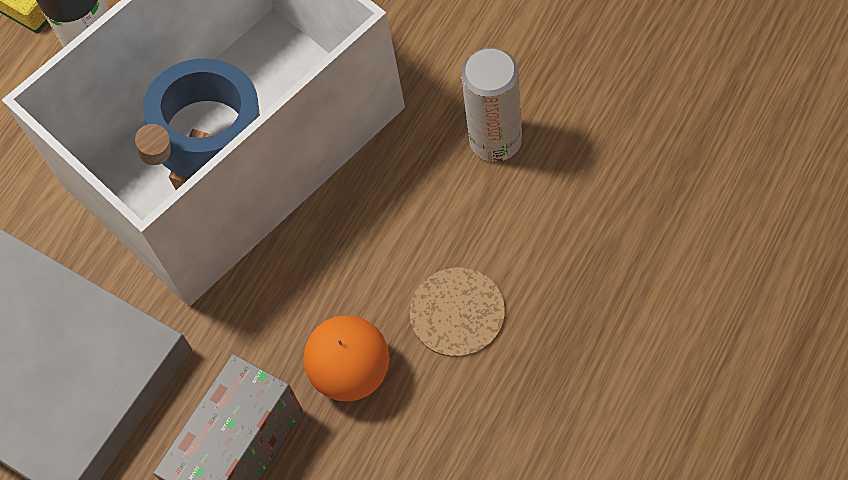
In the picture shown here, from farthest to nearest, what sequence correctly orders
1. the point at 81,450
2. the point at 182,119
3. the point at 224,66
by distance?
the point at 182,119, the point at 224,66, the point at 81,450

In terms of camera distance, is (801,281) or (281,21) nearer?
(801,281)

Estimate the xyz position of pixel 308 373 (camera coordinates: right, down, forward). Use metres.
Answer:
(-0.105, 0.121, 1.260)

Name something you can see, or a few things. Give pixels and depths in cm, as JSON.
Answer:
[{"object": "cylinder", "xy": [153, 144], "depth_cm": 126.8}]

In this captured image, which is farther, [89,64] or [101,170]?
[101,170]

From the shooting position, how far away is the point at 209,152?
129.7cm

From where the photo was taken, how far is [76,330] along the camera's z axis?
1310mm

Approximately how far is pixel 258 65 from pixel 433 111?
0.195m

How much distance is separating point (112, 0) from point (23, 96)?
0.274 meters

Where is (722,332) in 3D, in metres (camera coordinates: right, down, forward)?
(0.277, 0.086, 1.293)

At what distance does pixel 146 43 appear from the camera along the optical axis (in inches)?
53.79

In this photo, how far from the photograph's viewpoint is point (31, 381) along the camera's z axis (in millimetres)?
1292

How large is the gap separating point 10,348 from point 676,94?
69.7 centimetres

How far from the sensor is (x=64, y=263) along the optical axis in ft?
4.548

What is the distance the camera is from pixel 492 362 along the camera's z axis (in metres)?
1.301

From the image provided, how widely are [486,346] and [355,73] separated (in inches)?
11.19

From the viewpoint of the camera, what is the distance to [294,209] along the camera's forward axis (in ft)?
4.555

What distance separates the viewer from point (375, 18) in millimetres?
1273
